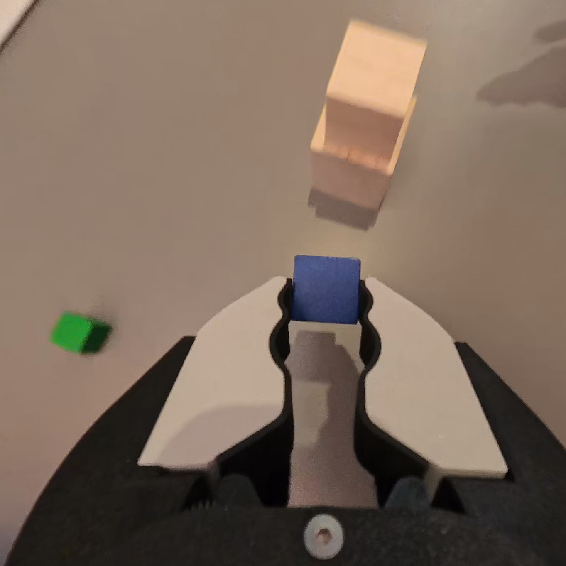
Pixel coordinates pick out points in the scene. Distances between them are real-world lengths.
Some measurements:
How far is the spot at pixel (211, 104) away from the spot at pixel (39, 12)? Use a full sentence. The spot at pixel (211, 104) and the spot at pixel (39, 12) are 151 millimetres apart.
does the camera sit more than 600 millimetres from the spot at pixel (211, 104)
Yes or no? no
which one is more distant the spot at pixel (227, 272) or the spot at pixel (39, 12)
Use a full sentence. Comparing the spot at pixel (39, 12) and the spot at pixel (227, 272), the more distant object is the spot at pixel (39, 12).
